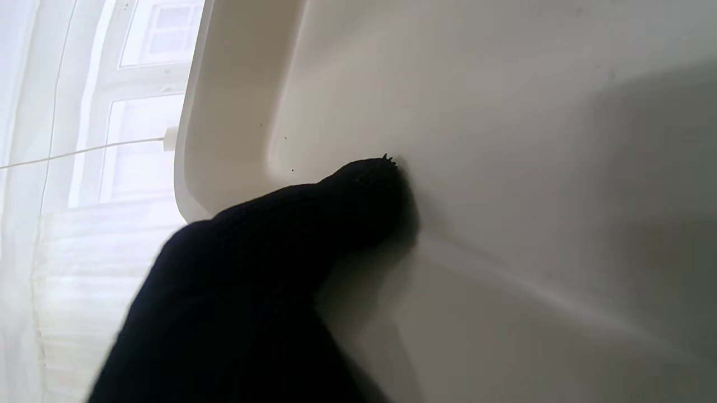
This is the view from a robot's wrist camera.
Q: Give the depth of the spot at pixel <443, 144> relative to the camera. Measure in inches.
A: 4.3
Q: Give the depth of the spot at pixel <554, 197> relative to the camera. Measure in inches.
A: 3.5
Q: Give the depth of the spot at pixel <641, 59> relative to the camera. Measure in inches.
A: 3.0
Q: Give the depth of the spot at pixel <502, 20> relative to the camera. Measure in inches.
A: 3.9
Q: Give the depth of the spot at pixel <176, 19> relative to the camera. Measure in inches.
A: 15.2
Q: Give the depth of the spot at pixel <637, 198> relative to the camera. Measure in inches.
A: 3.0
